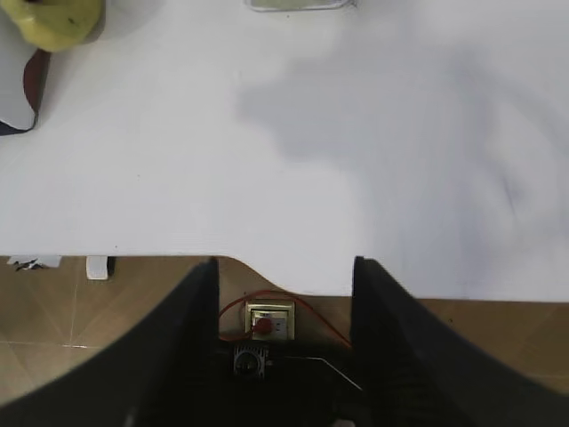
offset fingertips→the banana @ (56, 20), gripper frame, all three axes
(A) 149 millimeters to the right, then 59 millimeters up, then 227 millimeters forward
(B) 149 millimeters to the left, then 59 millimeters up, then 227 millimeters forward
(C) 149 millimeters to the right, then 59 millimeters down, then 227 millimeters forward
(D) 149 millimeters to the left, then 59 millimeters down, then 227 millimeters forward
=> B
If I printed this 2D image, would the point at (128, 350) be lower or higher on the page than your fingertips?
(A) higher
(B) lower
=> B
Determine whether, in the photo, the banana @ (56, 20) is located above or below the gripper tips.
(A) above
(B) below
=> A
